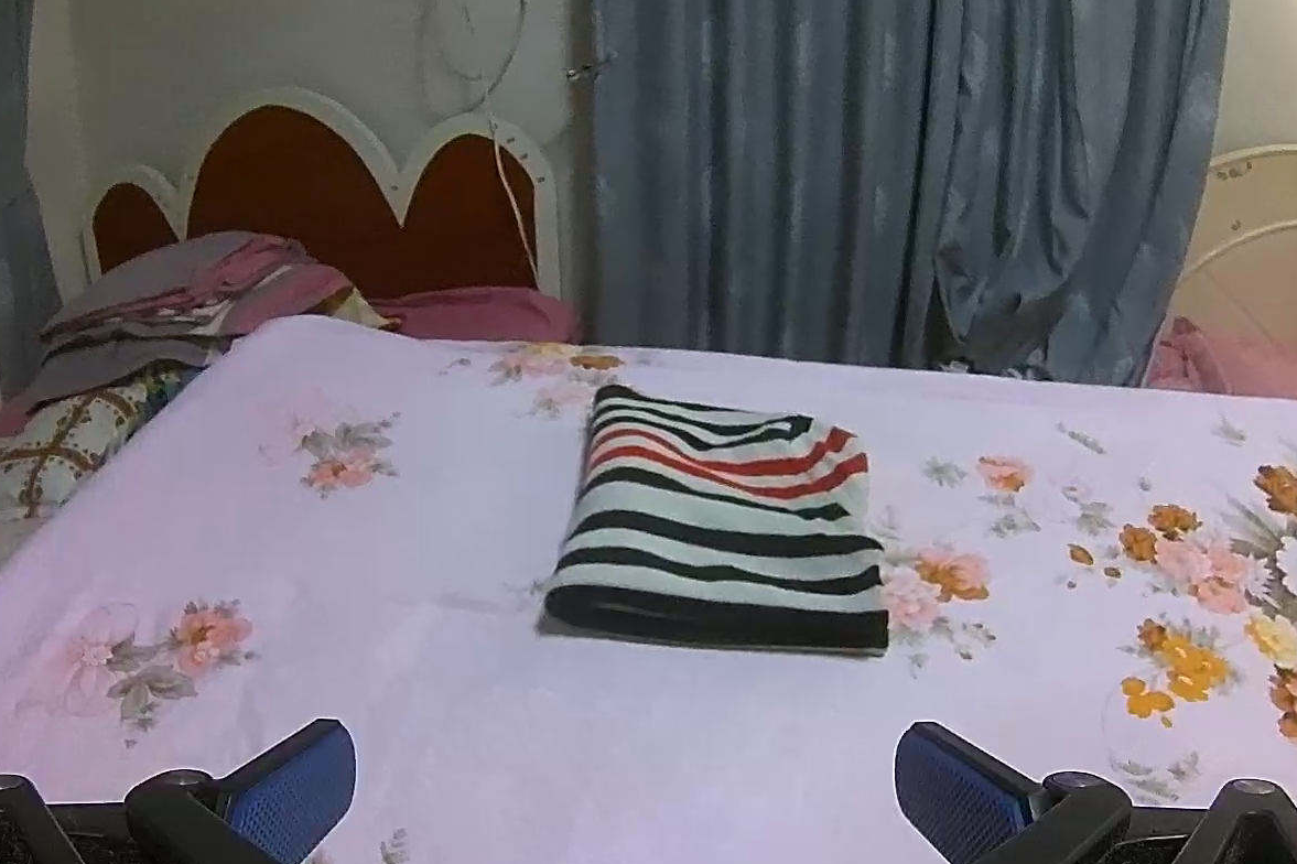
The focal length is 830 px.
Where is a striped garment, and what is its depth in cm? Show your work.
Location: (723, 535)
Opposite edges: (573, 505), (881, 547)
Span in pixels = sqrt((881 - 573)^2 + (547 - 505)^2) = 311 px
Real span ≈ 22.3 cm
Depth = focal length * real span / span in pixels = 830 * 22.3 / 311 = 59.5 cm
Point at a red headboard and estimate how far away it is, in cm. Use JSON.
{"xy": [321, 198], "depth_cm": 179.9}
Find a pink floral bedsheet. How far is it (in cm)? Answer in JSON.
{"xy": [519, 760], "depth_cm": 42.6}
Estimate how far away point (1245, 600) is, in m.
0.523
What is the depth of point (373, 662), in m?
0.486
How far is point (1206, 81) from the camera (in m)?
1.286
